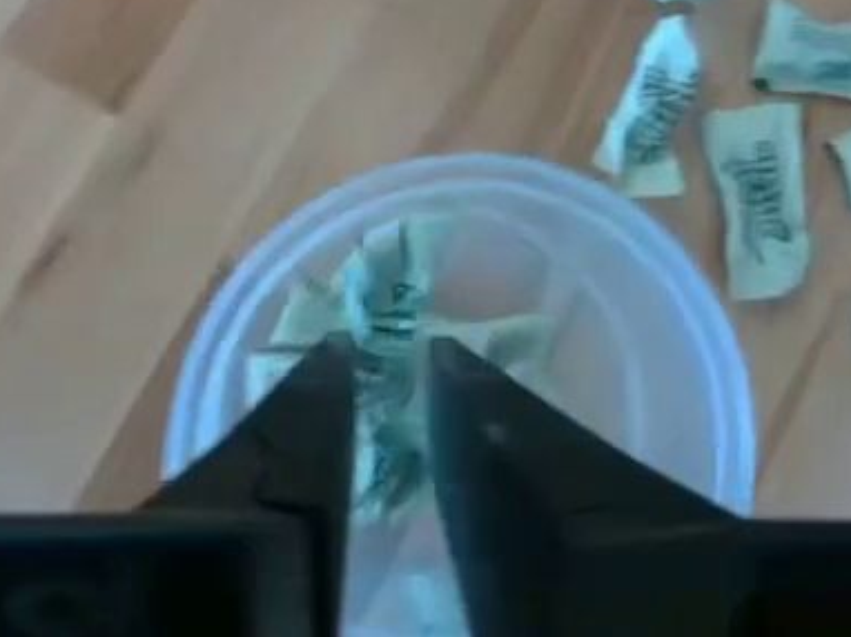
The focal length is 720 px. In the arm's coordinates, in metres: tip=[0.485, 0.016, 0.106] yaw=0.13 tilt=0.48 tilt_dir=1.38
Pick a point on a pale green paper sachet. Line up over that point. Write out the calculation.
Pale green paper sachet: at (751, 134)
Spot straight below the gripper: (312, 354)
Gap right in the picture ~ 0.138 m
Gap up in the picture ~ 0.068 m
Picture right, in the arm's axes = (cos(yaw), sin(yaw)) = (cos(0.13), sin(0.13)) = (0.992, 0.130)
Picture up, in the arm's axes = (-sin(yaw), cos(yaw)) = (-0.130, 0.992)
Move = gap right * picture right + gap up * picture up = 0.138 * (0.992, 0.130) + 0.068 * (-0.130, 0.992) = (0.128, 0.085) m
Goal = tip + move = (0.485, 0.016) + (0.128, 0.085) = (0.613, 0.101) m
Length of the move = sqrt(0.128**2 + 0.085**2) = 0.154 m
Already lined up (within 0.02 m)? 0.154 >= 0.02, so no
